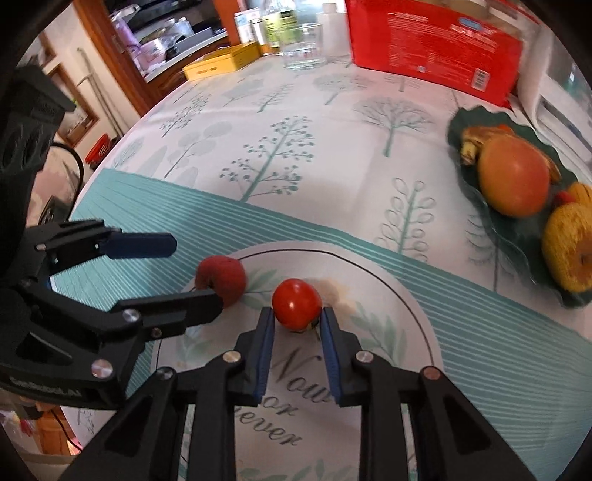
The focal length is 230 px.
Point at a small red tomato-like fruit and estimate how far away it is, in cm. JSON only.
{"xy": [296, 303], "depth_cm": 11.0}
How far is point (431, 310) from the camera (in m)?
0.117
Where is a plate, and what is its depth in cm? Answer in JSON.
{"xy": [296, 436], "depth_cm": 10.0}
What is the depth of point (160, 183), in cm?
21.7
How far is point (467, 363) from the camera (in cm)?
9.7
